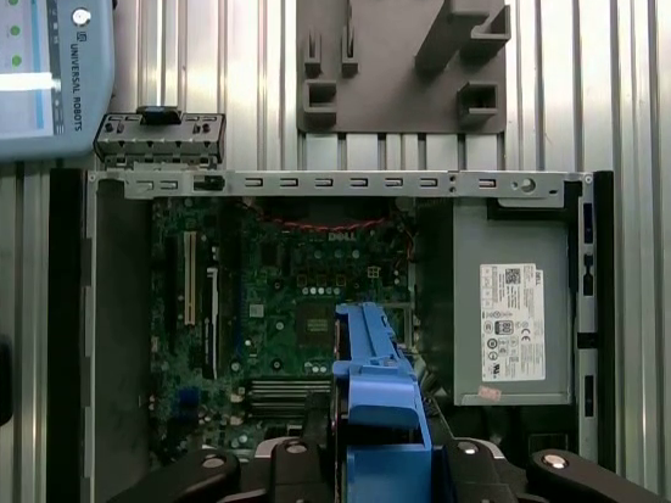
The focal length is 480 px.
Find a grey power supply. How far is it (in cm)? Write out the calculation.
Location: (513, 308)
Endpoints: (495, 211), (495, 402)
Span in the image = 402 - 211 = 191 px
Real span ≈ 12.7 cm
Depth = focal length × real span / span in the image = 480 × 12.7 / 191 = 31.9 cm
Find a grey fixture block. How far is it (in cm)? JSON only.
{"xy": [403, 28], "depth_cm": 47.4}
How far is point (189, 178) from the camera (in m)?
0.303
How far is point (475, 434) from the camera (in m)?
0.459
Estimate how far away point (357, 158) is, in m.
0.473
